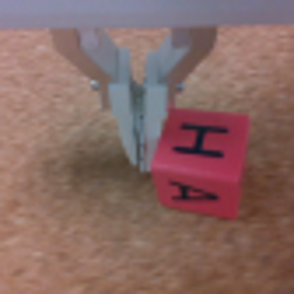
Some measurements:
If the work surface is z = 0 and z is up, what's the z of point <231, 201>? It's 0.020 meters up.
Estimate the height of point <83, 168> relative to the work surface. It's 0.000 meters up.
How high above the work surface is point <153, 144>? Its height is 0.032 meters.
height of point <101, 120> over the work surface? Its height is 0.000 meters.
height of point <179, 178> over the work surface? Its height is 0.032 meters.
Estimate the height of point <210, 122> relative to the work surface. It's 0.040 meters up.
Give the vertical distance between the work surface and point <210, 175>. Its height is 0.037 meters.
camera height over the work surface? The camera is at 0.157 meters.
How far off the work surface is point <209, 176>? It's 0.036 meters up.
